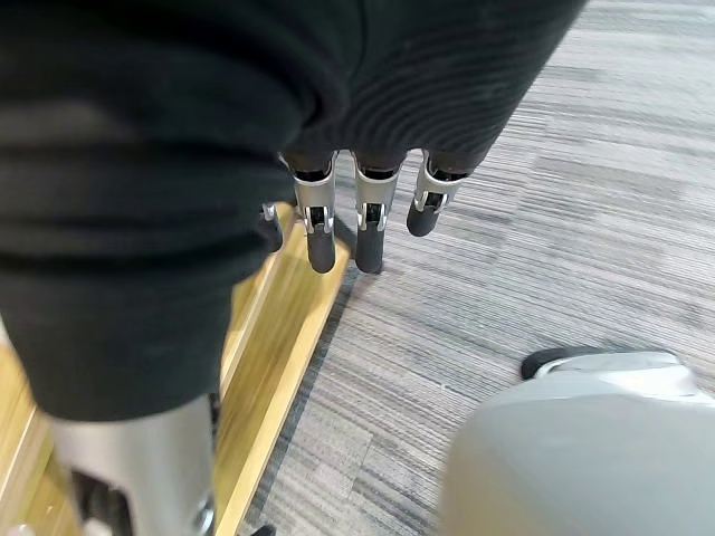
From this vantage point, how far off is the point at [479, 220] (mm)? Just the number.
594
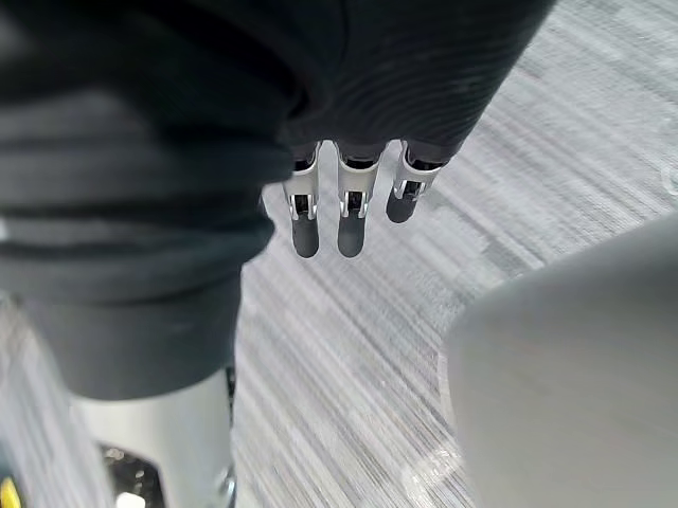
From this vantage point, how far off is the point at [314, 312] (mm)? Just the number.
686
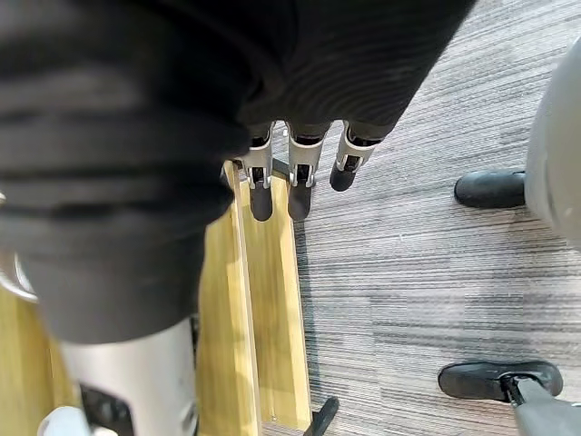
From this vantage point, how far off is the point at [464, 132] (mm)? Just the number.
513
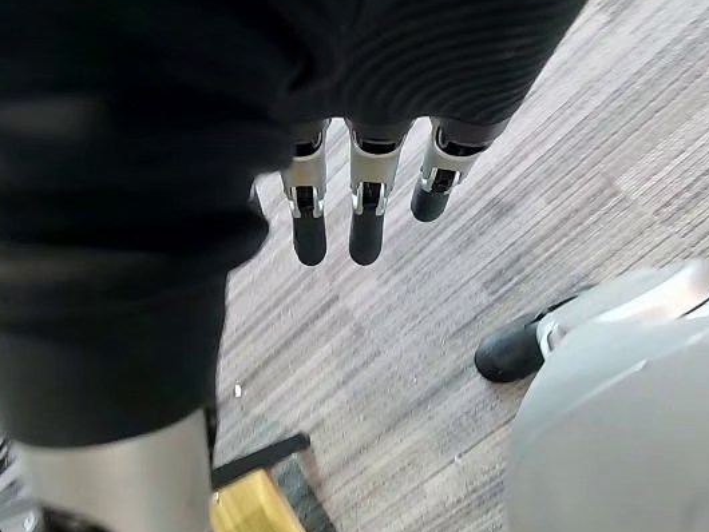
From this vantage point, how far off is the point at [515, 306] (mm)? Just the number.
553
